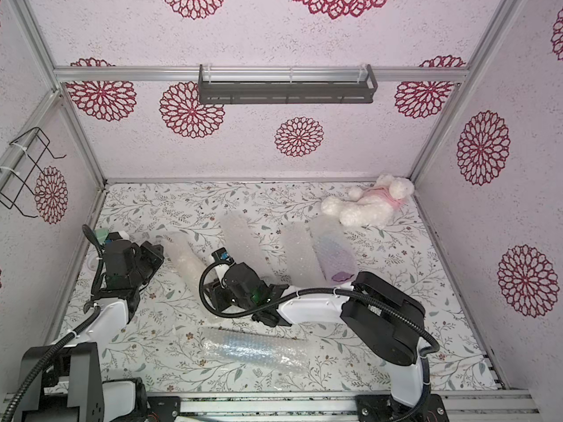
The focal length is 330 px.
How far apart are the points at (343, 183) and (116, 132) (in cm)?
82.9
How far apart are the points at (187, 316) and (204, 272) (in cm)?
22.2
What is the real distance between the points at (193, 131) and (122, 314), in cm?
68.6
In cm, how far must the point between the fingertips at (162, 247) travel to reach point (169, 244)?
9.4
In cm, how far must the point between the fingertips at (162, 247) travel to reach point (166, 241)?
10.0
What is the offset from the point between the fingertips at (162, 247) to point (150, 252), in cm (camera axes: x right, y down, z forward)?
-0.1, -0.1, -11.2
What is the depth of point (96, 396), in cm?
44.5
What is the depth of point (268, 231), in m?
1.099
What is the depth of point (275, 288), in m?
0.730
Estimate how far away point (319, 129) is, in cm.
112.8
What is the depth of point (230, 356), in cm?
78.9
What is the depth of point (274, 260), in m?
1.022
